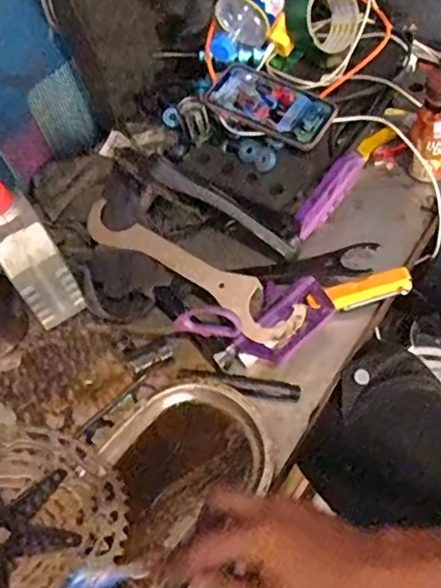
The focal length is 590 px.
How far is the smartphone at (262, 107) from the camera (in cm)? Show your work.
Edges: (210, 86), (321, 137)
Physical size across the line of sight ≈ 15.0 cm
Size in the image = √((321 − 210)² + (137 − 86)²) = 122 px
Depth = focal length × physical size / size in the image = 590 × 15.0 / 122 = 72.5 cm
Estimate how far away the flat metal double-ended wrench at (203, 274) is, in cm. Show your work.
Edges: (87, 216), (295, 332)
Physical size across the line of sight ≈ 25.9 cm
Size in the image = √((295 − 87)² + (332 − 216)²) = 238 px
Depth = focal length × physical size / size in the image = 590 × 25.9 / 238 = 64.2 cm
